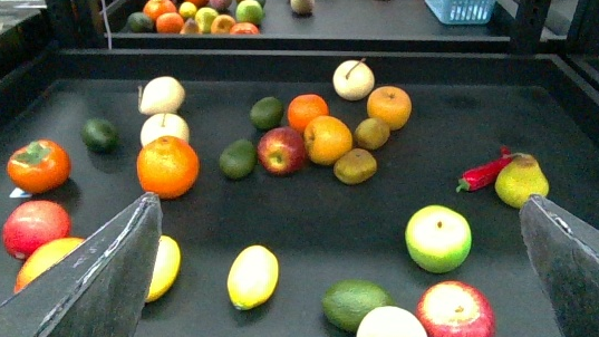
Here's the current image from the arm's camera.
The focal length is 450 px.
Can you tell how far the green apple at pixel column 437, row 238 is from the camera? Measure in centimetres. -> 56.0 cm
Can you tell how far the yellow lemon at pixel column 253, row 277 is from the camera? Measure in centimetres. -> 52.9 cm
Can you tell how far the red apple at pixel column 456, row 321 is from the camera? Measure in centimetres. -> 45.5 cm
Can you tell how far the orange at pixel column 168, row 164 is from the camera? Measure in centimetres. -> 66.9 cm
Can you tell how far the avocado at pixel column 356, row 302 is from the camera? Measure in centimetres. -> 49.8 cm
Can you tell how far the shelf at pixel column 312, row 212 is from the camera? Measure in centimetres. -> 68.2 cm
